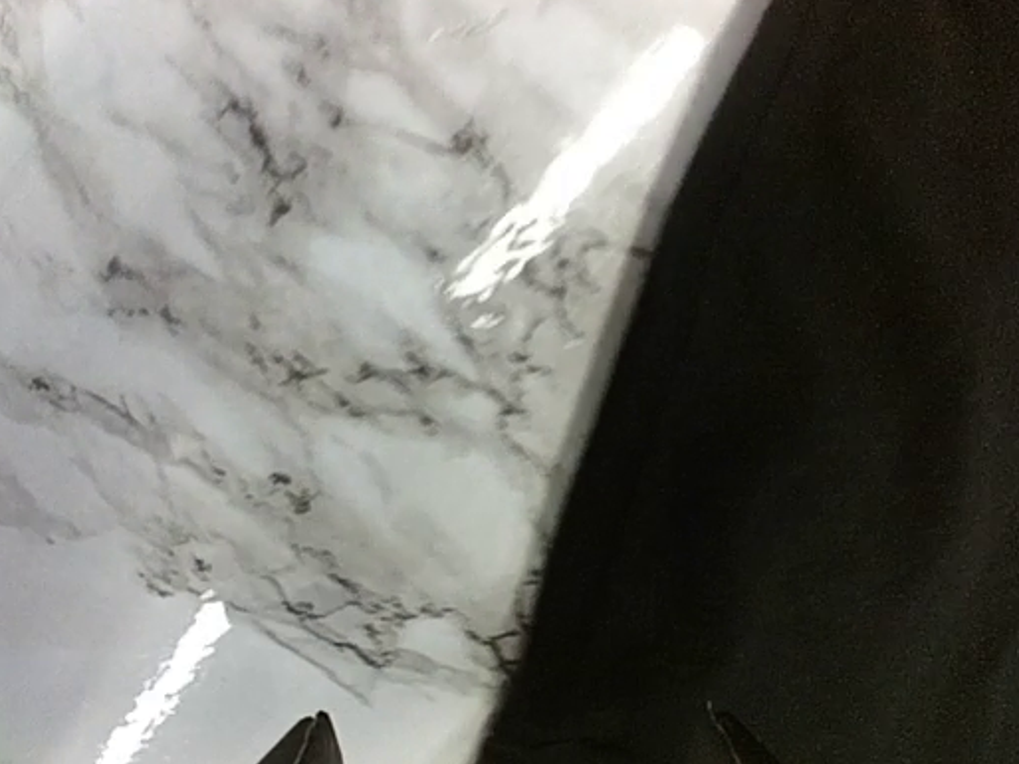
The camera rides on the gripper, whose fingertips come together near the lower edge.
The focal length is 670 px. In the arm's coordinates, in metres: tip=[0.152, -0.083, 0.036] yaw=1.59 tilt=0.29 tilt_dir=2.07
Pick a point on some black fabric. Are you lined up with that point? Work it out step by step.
Black fabric: at (847, 524)
Where the gripper would land: (478, 651)
Offset right in the image ≈ 0.078 m
Offset up in the image ≈ 0.014 m
Image right, in the arm's axes = (cos(yaw), sin(yaw)) = (cos(1.59), sin(1.59)) = (-0.019, 1.000)
Image up, in the arm's axes = (-sin(yaw), cos(yaw)) = (-1.000, -0.019)
Move = offset right * image right + offset up * image up = 0.078 * (-0.019, 1.000) + 0.014 * (-1.000, -0.019) = (-0.015, 0.078) m
Target = tip + move = (0.152, -0.083) + (-0.015, 0.078) = (0.137, -0.005) m
Length of the move = sqrt((-0.015)^2 + 0.078^2) = 0.079 m
Lined up (within 0.02 m)? 0.079 >= 0.02, so no
